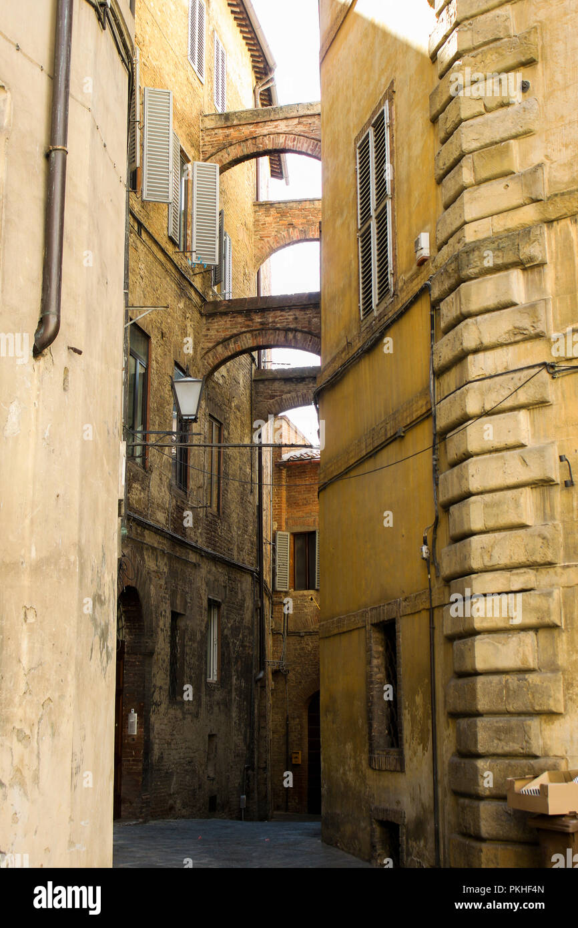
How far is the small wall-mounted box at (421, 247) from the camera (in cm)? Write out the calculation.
Edges: (421, 232), (422, 264)
Physical span: about 28.3 cm
Apparent span = sqrt((422 - 421)^2 + (264 - 232)^2) = 32 px
Focal length: about 1030 px
Distance = focal length * physical span / apparent span = 1030 * 28.3 / 32 = 910.9 cm
